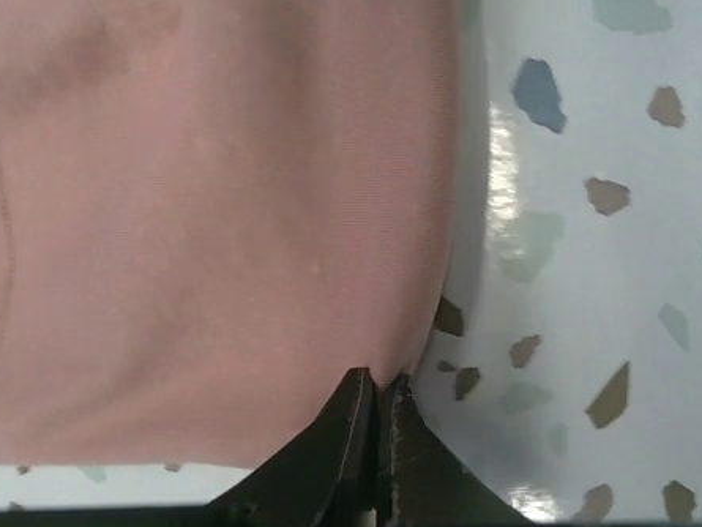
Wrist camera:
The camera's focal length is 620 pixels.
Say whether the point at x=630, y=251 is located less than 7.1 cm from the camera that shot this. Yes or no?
No.

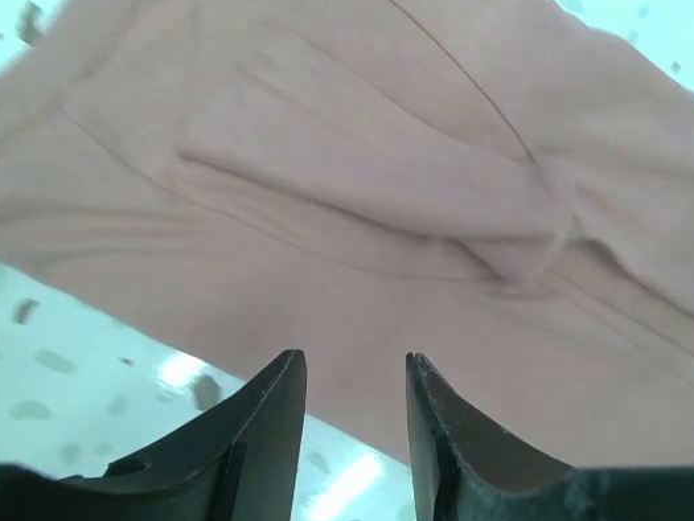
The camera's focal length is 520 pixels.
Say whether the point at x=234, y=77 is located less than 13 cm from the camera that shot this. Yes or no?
No.

